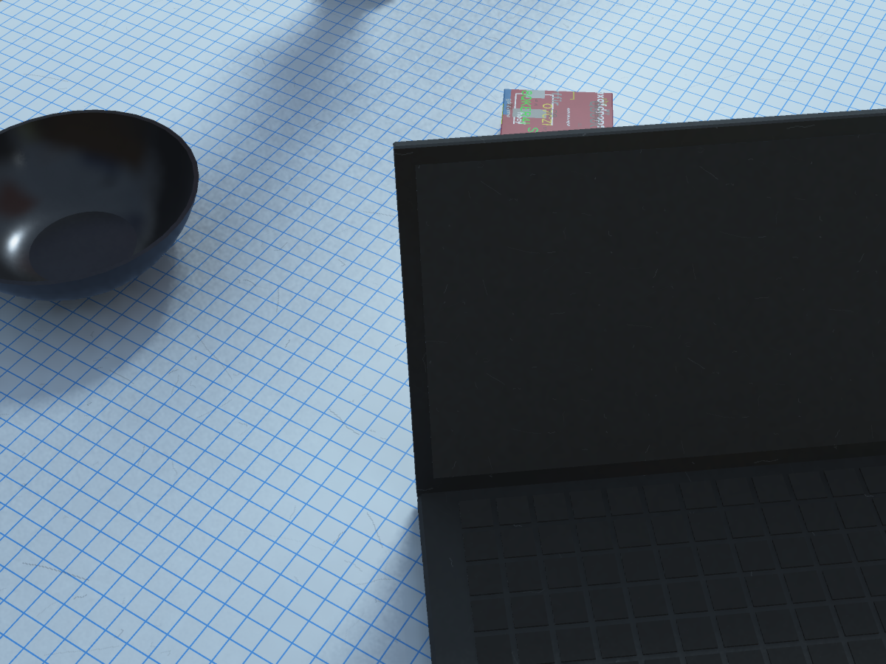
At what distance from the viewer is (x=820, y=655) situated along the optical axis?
529 mm

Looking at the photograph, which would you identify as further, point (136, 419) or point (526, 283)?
point (136, 419)

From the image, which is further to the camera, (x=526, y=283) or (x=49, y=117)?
(x=49, y=117)

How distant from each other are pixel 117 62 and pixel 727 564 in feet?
1.944

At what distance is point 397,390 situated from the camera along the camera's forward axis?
2.152 feet

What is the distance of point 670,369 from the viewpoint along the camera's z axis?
22.46 inches

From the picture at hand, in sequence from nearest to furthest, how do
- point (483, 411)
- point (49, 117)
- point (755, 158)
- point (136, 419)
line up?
1. point (755, 158)
2. point (483, 411)
3. point (136, 419)
4. point (49, 117)

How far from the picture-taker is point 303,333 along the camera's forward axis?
2.254ft

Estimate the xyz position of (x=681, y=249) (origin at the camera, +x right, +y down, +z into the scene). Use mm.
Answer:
(112, -39, 540)

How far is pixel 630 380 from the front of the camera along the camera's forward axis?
571mm

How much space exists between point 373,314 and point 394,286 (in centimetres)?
2.7

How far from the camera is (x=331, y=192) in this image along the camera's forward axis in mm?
773

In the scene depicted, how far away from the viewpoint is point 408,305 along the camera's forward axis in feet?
1.781

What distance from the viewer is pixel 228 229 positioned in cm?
75.0

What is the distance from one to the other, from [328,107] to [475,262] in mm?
343

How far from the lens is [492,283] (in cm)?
54.1

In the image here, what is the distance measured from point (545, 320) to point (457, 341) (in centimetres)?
4.3

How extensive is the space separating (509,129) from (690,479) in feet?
0.944

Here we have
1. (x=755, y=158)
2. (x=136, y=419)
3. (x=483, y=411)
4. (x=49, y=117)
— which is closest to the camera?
(x=755, y=158)

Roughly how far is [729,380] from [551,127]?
26.5cm

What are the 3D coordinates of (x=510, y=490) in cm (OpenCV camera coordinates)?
(3.5, 8.1, 59.4)

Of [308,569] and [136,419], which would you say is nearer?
[308,569]

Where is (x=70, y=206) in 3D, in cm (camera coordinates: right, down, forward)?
(-24.5, -8.3, 76.0)
